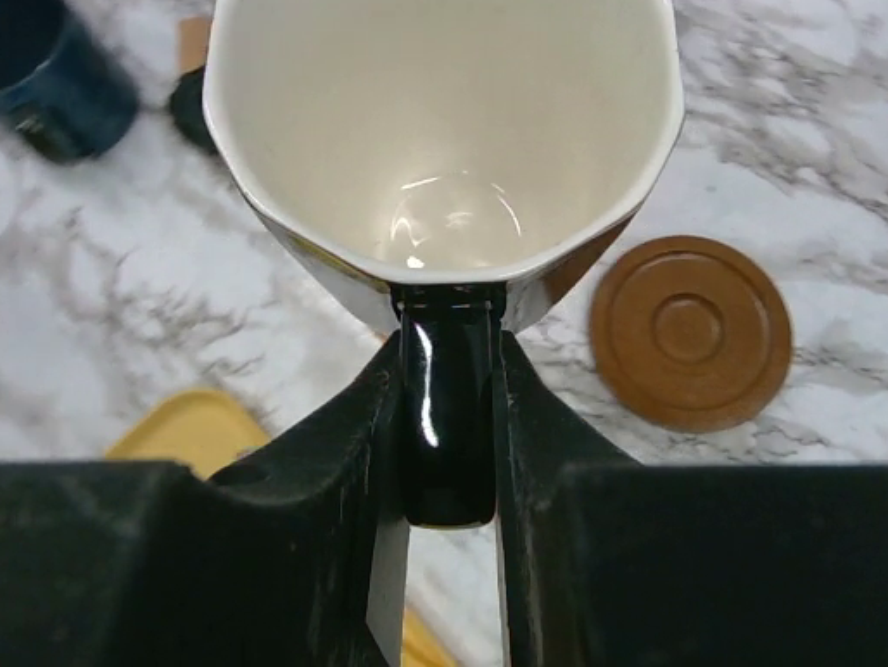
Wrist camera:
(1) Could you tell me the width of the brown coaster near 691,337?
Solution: 4.2in
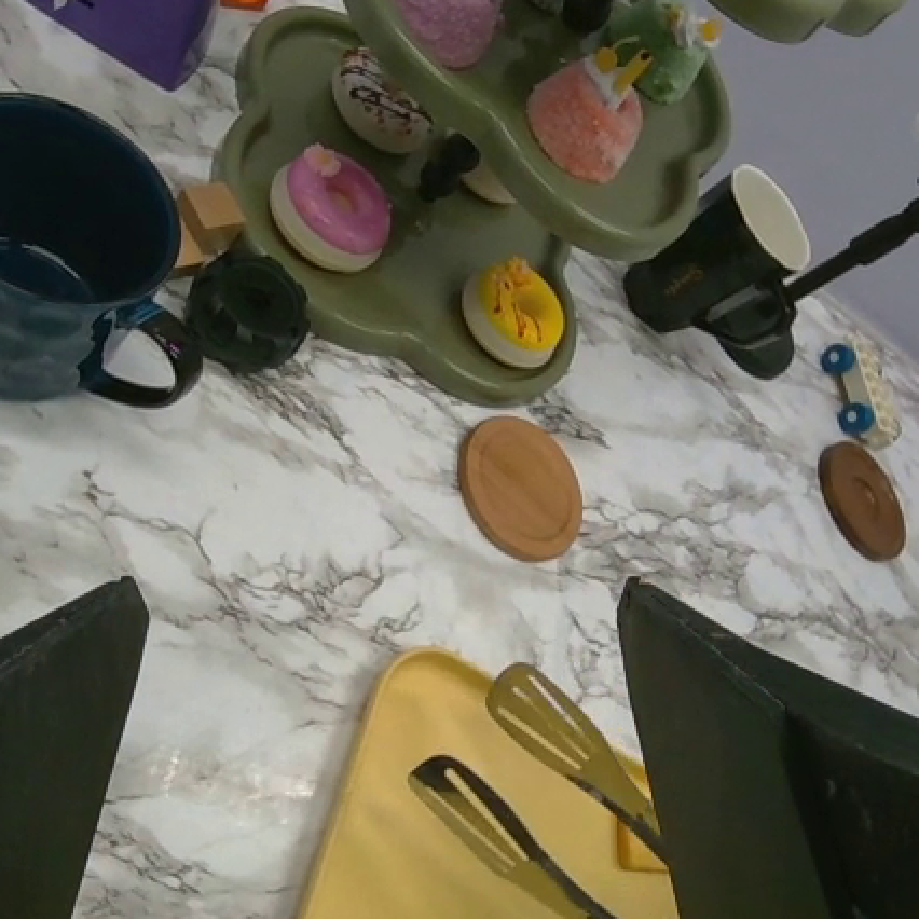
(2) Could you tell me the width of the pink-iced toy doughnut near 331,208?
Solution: 2.6in
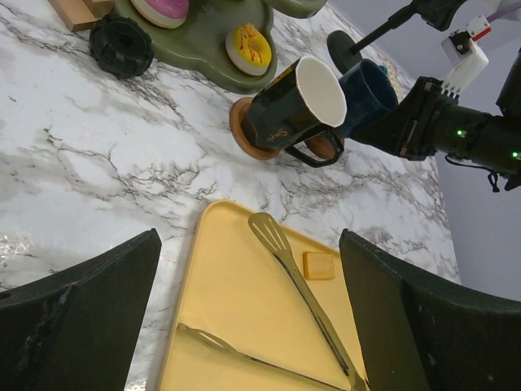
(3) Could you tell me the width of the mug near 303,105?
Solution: 4.1in
